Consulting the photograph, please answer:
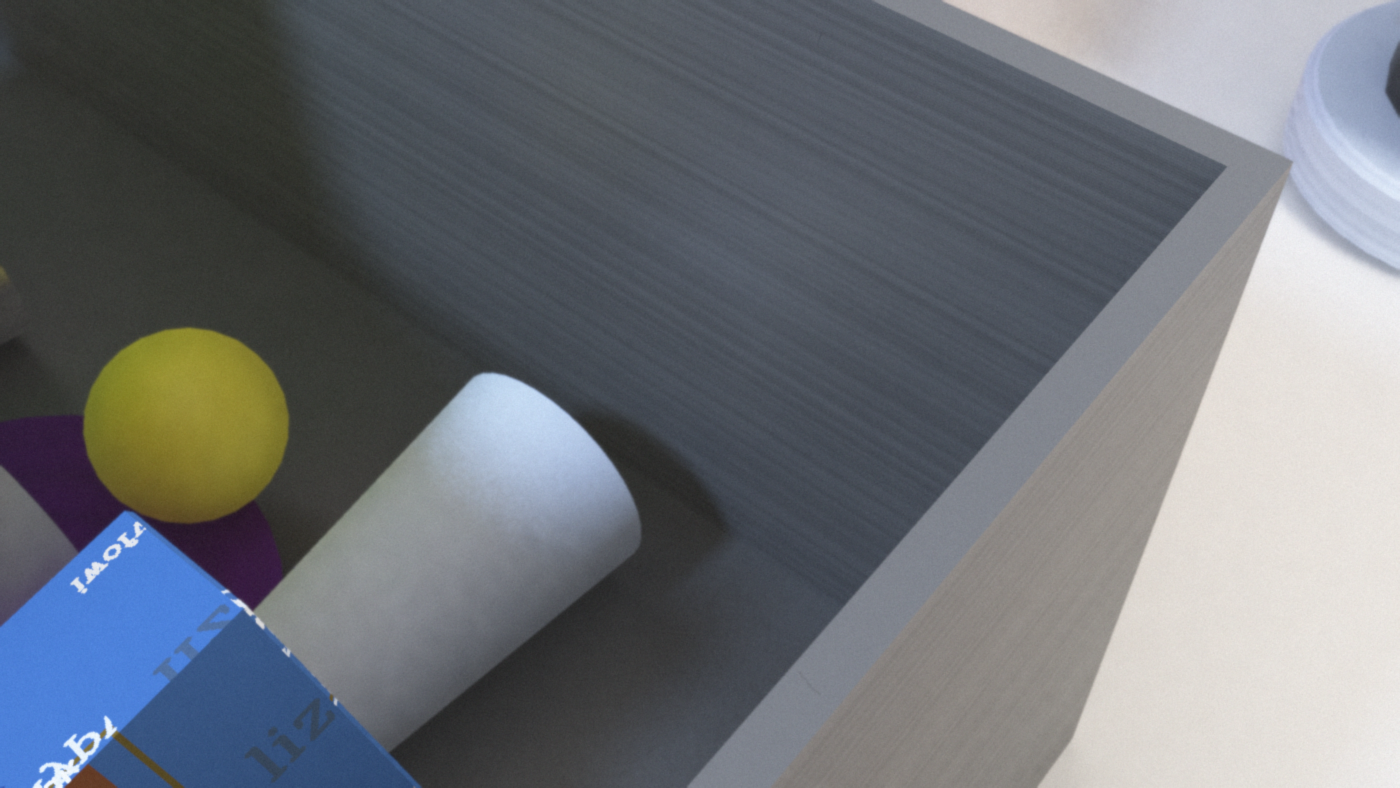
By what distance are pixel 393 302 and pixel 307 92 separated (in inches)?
3.36

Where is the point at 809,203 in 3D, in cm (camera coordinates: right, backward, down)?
(2.5, -35.7, -4.3)

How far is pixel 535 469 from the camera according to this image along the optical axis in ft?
1.385

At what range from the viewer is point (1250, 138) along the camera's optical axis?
604mm

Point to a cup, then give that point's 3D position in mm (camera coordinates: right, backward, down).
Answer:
[454, 557], at (-64, -409, 43)

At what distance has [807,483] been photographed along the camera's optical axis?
1.429 feet

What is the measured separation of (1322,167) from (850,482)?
0.255 meters

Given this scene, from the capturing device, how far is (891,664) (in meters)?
0.221

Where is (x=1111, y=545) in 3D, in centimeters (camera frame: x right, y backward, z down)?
(8.6, -32.6, 3.2)

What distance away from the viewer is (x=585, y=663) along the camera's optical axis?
45.8 centimetres

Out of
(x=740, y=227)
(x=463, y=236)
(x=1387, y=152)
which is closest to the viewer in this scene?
(x=740, y=227)

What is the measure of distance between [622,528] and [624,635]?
0.140ft

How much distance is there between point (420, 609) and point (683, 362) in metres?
0.100

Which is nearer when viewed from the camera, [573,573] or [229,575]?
[573,573]

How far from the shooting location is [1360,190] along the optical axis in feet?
1.798

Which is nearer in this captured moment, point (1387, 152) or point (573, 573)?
point (573, 573)

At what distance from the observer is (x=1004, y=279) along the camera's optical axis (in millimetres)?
330

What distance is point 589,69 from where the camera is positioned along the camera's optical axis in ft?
1.246
